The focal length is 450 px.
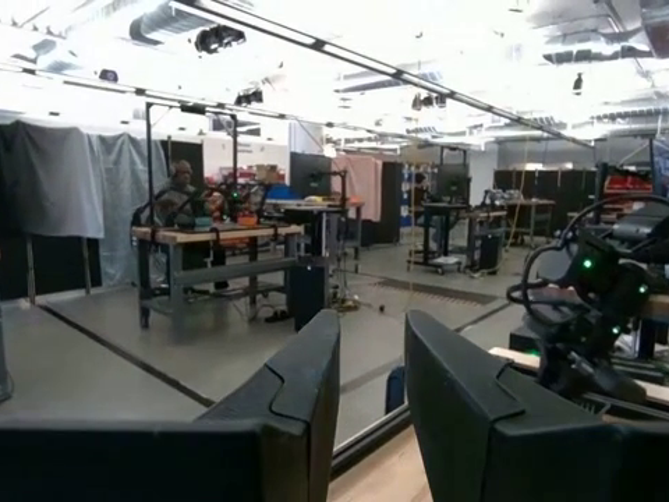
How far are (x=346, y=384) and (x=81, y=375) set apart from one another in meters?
1.780

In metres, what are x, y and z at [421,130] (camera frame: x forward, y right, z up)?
(5.807, 1.117, 1.548)

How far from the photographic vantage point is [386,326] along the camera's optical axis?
4073mm

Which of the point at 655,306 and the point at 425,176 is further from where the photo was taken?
the point at 425,176

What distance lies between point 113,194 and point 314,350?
5.887 metres

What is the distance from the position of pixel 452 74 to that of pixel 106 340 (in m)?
4.787

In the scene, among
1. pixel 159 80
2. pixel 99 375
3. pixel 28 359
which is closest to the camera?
pixel 99 375

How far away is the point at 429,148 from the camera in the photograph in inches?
227.34

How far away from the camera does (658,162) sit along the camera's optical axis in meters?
2.698

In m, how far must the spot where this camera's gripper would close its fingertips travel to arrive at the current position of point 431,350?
0.031

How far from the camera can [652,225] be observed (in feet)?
1.753

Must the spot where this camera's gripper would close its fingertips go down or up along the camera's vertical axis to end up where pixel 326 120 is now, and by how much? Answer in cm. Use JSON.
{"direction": "up", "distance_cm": 167.2}

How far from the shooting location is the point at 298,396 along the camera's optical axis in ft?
0.208

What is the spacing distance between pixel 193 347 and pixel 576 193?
4653mm

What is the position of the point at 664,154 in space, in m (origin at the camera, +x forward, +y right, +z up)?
(2.754, 2.030, 0.597)

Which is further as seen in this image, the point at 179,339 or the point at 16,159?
the point at 16,159

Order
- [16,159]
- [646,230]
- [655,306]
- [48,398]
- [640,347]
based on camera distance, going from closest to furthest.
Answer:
[646,230] → [655,306] → [640,347] → [48,398] → [16,159]

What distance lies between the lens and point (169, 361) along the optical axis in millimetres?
3264

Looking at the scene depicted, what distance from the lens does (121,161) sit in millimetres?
5270

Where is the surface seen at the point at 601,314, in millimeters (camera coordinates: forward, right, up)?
(542, 323, -77)

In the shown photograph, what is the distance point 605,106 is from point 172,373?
5384mm

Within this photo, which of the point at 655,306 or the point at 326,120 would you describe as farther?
the point at 326,120

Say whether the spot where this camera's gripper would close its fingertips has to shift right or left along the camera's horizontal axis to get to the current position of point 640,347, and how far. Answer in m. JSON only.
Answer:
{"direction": "right", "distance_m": 1.329}

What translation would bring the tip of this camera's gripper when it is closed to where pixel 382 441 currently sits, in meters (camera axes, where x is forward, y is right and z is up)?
(0.499, 0.055, -0.239)

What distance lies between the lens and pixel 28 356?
130.80 inches

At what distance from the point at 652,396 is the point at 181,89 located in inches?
223.44

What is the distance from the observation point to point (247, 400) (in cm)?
6.2
